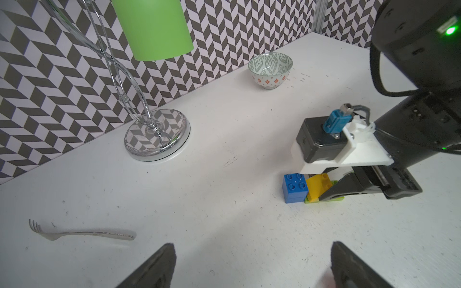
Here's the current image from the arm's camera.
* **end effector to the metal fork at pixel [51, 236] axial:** 116 mm
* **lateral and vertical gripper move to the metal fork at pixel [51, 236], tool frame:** 312 mm left and 143 mm down
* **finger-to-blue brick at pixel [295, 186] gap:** 170 mm
